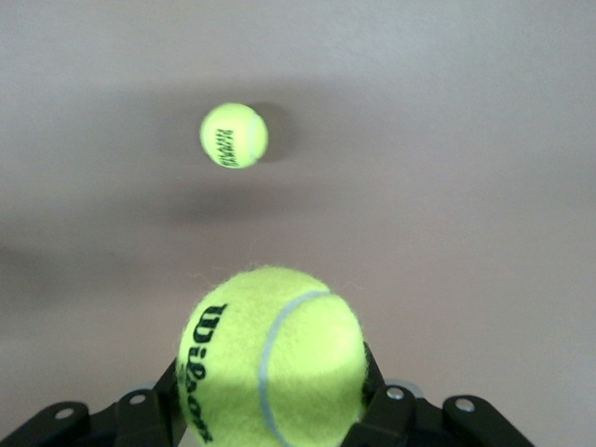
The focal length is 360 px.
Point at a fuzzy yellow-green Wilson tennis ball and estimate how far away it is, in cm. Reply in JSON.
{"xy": [272, 365], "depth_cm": 11.2}
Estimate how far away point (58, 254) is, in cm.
49.6
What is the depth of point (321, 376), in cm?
11.5
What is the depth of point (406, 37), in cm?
37.3
